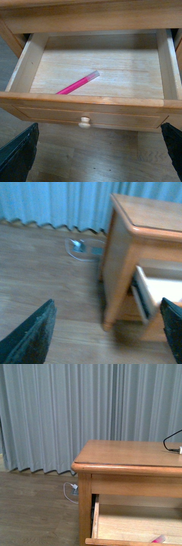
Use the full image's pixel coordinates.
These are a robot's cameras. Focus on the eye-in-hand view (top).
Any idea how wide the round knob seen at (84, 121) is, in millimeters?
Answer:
20 millimeters
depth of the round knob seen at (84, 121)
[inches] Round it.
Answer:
12 inches
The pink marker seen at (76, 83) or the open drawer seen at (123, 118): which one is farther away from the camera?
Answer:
the pink marker
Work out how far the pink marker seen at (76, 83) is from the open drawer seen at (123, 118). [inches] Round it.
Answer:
6 inches
